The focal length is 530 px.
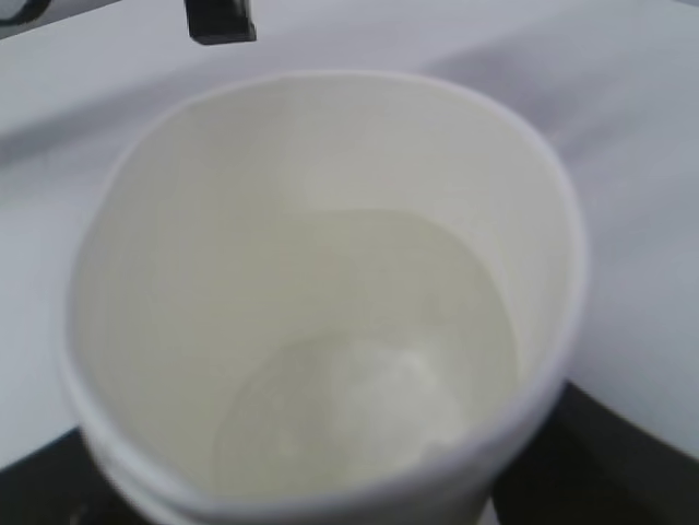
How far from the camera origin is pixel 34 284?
270 millimetres

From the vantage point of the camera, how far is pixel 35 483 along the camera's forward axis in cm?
6.4

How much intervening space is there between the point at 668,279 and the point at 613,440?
0.16 m

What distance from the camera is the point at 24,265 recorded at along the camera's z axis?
28.3cm

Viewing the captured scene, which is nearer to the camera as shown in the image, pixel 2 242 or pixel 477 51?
pixel 2 242

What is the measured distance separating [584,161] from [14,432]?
0.901 ft

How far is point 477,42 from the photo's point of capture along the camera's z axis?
390 millimetres

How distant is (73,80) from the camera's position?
478 millimetres

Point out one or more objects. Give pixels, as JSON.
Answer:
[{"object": "cup", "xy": [316, 295]}]

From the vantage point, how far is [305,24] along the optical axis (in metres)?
0.48

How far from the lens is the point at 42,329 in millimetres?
244

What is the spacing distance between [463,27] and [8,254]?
34.2 centimetres

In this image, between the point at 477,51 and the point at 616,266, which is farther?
the point at 477,51

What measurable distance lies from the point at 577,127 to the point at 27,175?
1.124ft

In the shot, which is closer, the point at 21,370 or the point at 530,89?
the point at 21,370

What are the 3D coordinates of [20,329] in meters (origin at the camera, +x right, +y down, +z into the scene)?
(-0.151, 0.040, 0.247)

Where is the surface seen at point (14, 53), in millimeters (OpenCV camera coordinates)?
(-358, -201, 572)

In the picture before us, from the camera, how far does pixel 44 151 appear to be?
1.248 ft
